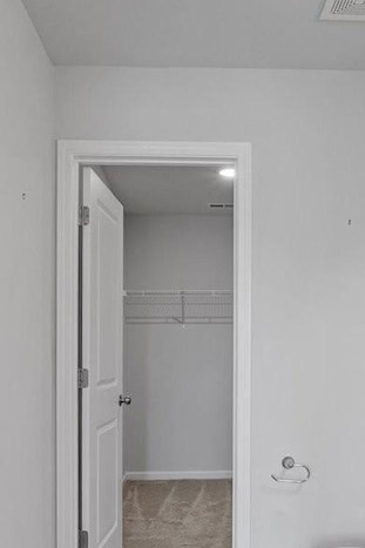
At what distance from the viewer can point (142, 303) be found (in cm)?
613

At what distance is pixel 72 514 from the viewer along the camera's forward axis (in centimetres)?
285

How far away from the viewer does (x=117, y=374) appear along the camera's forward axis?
3632 mm

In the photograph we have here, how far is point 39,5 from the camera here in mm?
2526

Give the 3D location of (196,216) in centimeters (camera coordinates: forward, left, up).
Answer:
(616, -13, 49)

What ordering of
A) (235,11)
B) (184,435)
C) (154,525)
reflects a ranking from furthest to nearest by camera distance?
(184,435) → (154,525) → (235,11)

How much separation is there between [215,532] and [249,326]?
198 cm

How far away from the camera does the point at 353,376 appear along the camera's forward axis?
2.88 m

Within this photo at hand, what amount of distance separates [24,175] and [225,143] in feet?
2.97

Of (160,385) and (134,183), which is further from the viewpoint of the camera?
(160,385)

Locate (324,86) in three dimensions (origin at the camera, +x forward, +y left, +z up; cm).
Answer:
(300, -61, 79)

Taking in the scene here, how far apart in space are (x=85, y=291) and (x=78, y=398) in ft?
1.54

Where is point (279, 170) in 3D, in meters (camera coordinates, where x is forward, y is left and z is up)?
(2.97, -0.42, 0.43)

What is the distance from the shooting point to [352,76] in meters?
3.01

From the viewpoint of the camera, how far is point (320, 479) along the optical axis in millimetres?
2824

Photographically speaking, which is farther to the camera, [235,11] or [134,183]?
[134,183]

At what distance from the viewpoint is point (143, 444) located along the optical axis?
6.00 metres

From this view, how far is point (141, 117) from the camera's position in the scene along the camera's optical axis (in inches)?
118

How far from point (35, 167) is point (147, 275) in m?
3.50

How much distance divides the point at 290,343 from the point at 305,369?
0.42 ft

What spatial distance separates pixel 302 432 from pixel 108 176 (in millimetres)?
2481

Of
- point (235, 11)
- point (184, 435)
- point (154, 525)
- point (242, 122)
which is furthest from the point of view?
point (184, 435)

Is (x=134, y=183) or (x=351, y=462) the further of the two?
(x=134, y=183)
